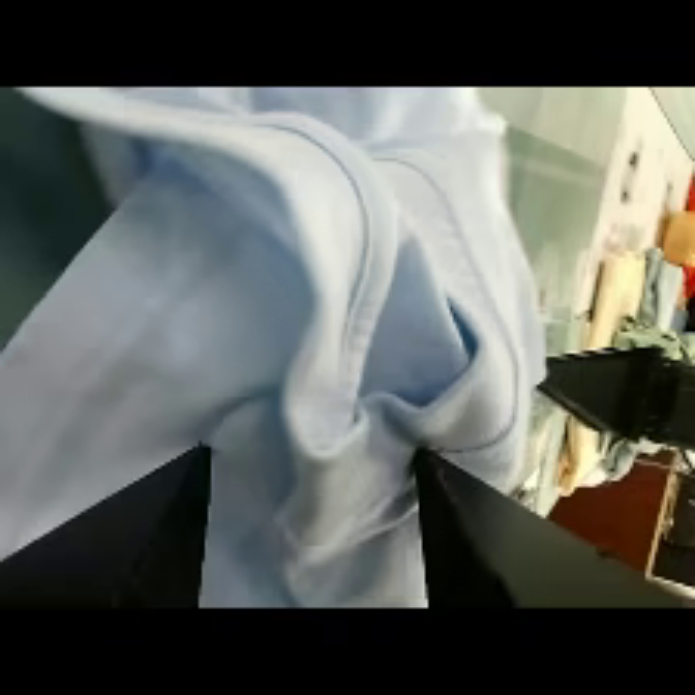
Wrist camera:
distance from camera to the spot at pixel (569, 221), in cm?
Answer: It's 58.3 cm away.
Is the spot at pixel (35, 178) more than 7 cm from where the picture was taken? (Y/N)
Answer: Y
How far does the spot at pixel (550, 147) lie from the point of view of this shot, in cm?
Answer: Approximately 49.5 cm.
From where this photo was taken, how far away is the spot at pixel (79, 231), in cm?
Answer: Maybe 17.3 cm.
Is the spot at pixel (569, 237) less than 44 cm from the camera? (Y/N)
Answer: N
